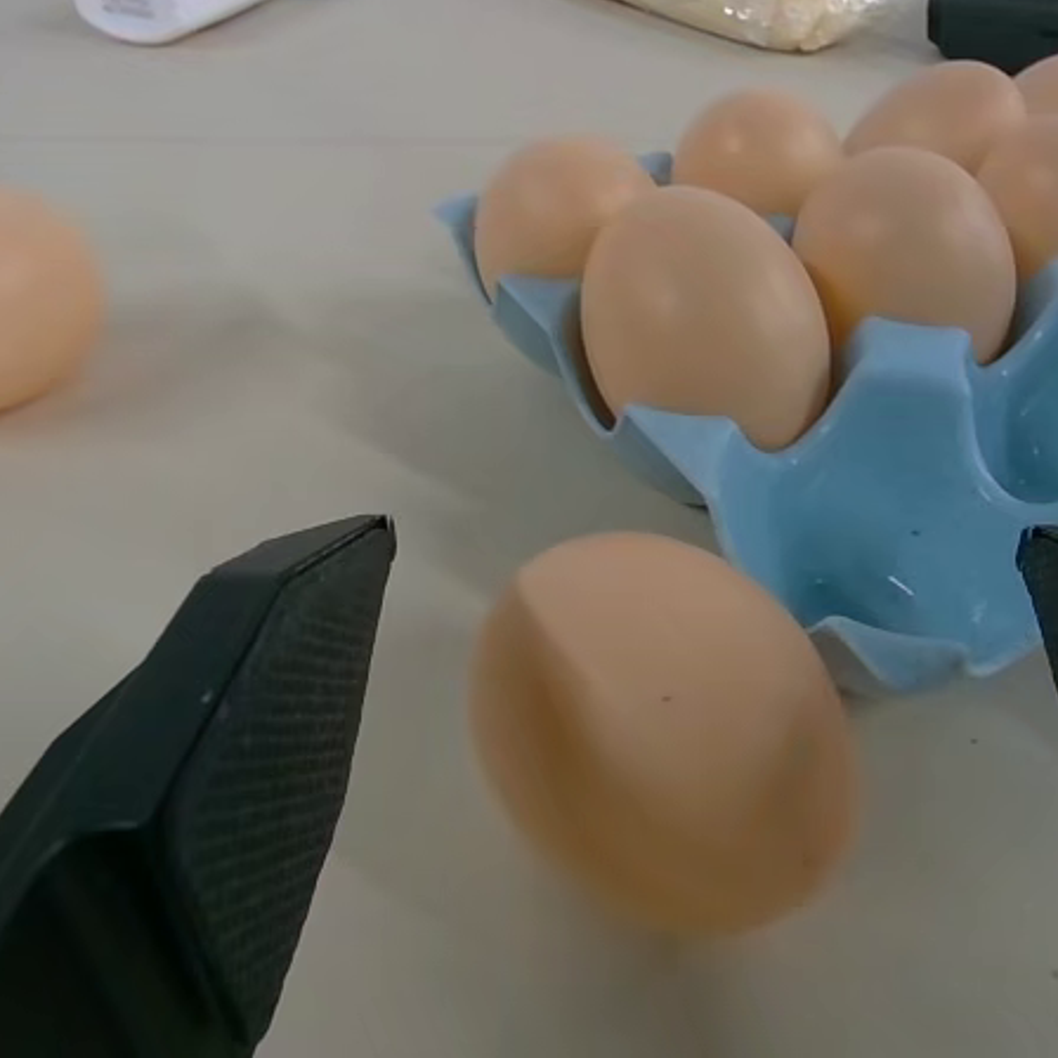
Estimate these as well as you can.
[request] I want to know how far the loose egg located at (660, 730) is from the camera.
[reply] 9.6 cm
